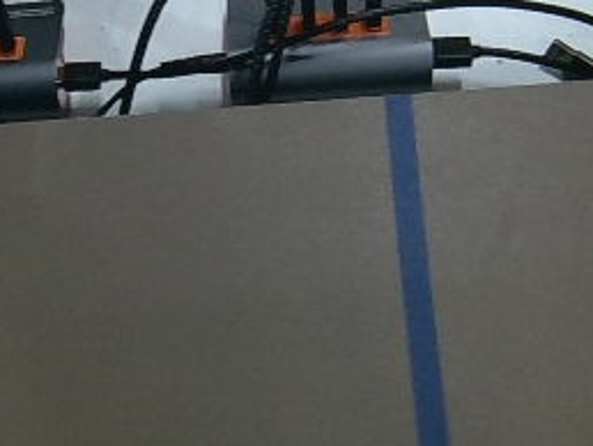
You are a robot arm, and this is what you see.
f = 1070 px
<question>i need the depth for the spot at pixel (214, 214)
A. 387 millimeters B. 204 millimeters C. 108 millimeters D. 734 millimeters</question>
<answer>A. 387 millimeters</answer>
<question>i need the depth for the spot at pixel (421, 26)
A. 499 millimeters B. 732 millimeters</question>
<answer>A. 499 millimeters</answer>
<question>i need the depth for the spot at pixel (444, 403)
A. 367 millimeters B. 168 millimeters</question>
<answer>A. 367 millimeters</answer>
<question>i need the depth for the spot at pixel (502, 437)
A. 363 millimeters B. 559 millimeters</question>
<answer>A. 363 millimeters</answer>
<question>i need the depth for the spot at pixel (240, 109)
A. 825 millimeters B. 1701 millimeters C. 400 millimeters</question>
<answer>C. 400 millimeters</answer>
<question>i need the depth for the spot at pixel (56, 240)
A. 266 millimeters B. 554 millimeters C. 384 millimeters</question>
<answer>C. 384 millimeters</answer>
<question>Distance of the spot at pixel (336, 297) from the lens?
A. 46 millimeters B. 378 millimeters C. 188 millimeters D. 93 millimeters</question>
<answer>B. 378 millimeters</answer>
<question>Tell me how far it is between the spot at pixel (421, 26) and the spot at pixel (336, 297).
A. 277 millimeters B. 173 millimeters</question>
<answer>B. 173 millimeters</answer>
